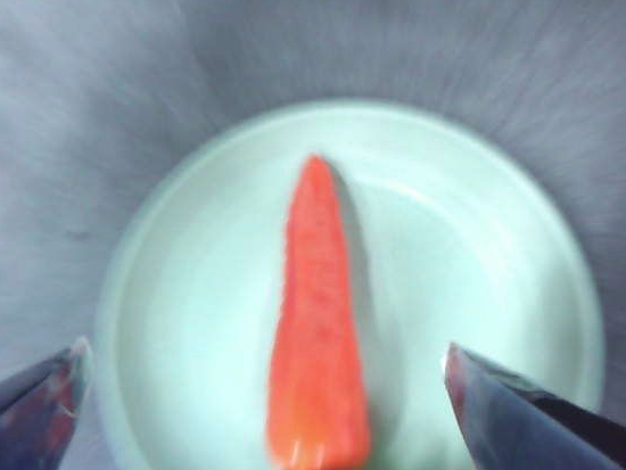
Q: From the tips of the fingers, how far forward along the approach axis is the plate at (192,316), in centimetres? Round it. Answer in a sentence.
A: The axial distance from the jaws to the plate at (192,316) is 11 centimetres.
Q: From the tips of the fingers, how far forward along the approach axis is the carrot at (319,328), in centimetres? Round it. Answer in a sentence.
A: The axial distance from the jaws to the carrot at (319,328) is 6 centimetres.
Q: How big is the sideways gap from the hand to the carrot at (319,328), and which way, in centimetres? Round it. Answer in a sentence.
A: The left/right gap between the gripper fingers and the carrot at (319,328) measures 2 centimetres right.
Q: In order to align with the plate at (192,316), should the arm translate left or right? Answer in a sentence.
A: From the hand's current position, the plate at (192,316) is to the left.
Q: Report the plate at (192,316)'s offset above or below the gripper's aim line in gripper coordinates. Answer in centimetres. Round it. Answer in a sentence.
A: The up/down move of the end effector in its own frame that lines it up with the plate at (192,316) is 4 centimetres down.
